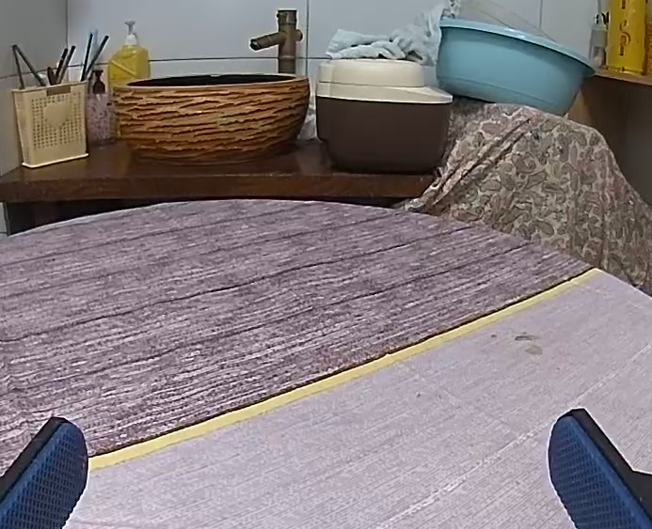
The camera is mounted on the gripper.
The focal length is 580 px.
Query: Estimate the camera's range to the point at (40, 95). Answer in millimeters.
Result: Depth: 975 mm.
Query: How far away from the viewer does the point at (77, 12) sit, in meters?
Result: Looks like 1.221 m.
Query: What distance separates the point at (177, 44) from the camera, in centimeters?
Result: About 127.4 cm from the camera.
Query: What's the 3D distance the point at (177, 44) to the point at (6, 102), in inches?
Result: It's about 18.2 in.
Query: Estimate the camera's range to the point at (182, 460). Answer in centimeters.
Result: I'd estimate 29.7 cm.
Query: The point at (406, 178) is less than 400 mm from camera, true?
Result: no
